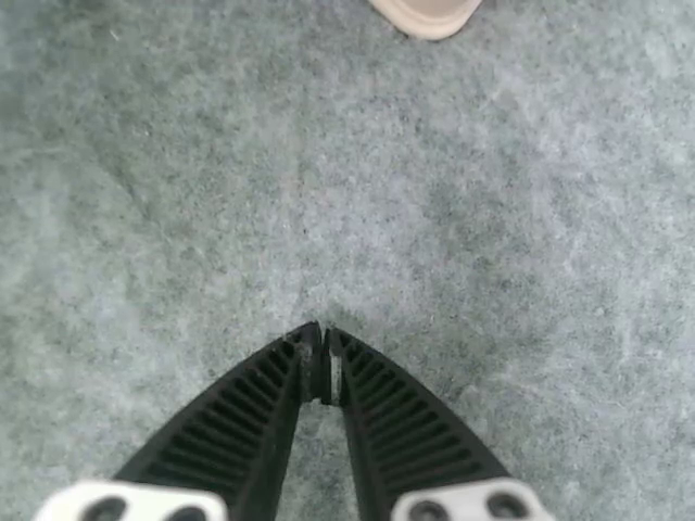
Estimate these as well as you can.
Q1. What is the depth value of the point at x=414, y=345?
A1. About 15.5 centimetres.

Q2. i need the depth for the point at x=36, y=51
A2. I'd say 12.9 centimetres.

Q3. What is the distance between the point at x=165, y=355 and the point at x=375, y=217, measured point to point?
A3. Roughly 7.3 centimetres.

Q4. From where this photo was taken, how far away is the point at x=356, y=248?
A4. Looks like 15.3 centimetres.

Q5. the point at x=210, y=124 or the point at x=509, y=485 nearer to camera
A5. The point at x=509, y=485 is closer.

